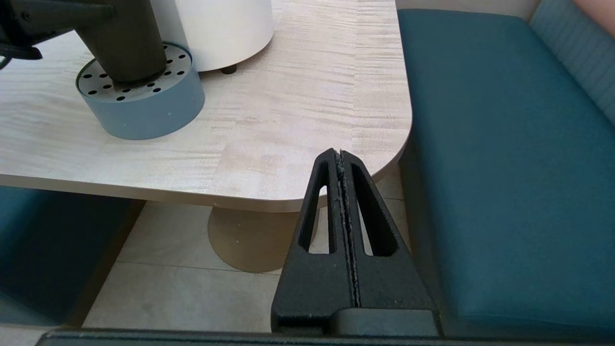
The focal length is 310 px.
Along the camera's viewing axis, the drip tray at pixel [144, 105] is 31 cm out.
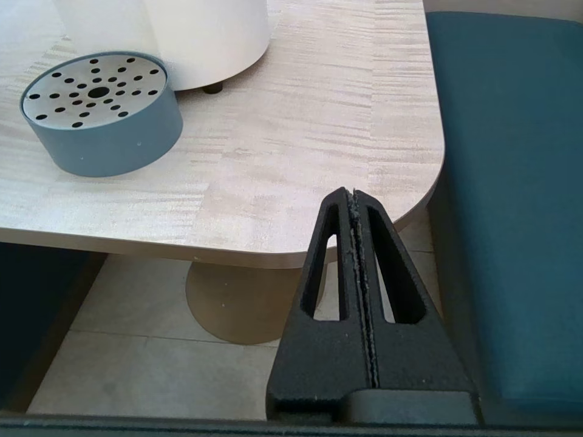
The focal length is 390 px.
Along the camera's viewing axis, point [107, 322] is 106 cm out.
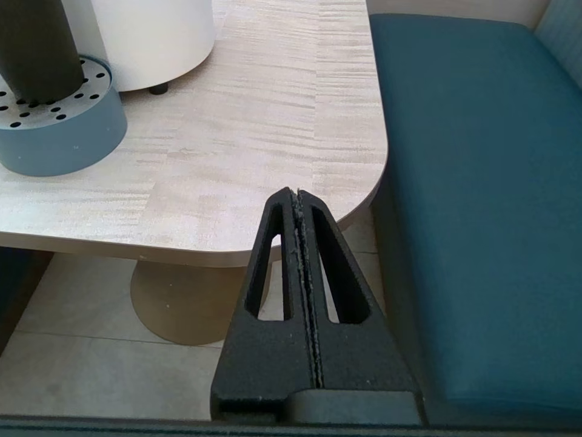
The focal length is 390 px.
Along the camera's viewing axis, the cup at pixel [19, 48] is 28 cm out.
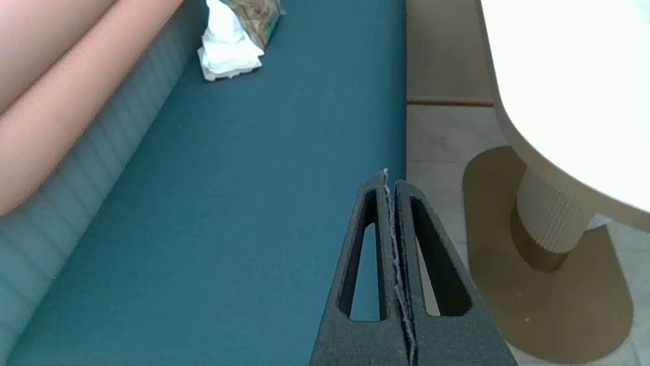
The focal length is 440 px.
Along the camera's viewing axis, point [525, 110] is 40 cm out.
